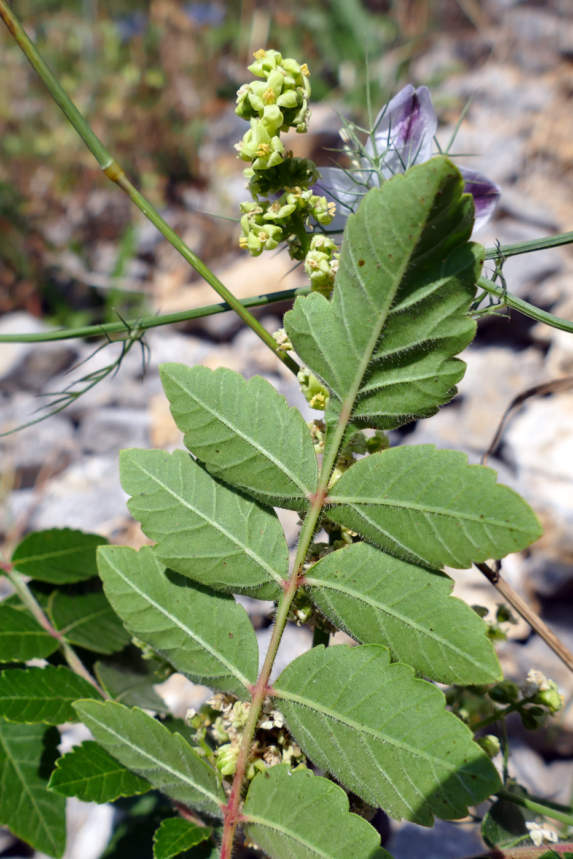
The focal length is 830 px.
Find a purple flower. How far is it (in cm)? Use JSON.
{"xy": [399, 156], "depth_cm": 15.8}
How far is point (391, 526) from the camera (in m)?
0.12
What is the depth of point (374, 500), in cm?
12.7
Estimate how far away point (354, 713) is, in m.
0.12
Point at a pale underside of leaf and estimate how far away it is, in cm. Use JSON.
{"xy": [383, 732], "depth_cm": 12.1}
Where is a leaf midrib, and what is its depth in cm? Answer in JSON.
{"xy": [183, 628], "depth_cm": 13.9}
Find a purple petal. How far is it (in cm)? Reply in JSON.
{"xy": [405, 130], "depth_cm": 16.9}
